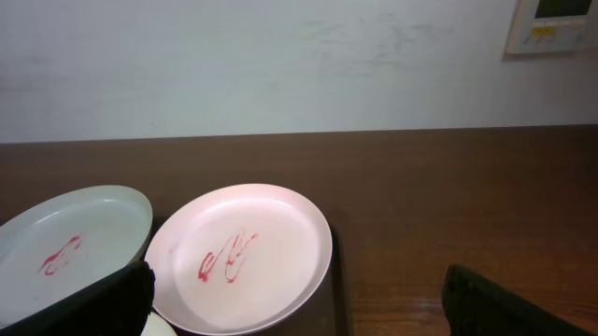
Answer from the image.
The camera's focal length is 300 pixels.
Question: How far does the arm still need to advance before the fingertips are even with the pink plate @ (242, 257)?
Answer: Around 17.8 centimeters.

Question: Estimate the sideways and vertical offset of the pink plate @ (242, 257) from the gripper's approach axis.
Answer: 5.8 centimeters left, then 14.8 centimeters down.

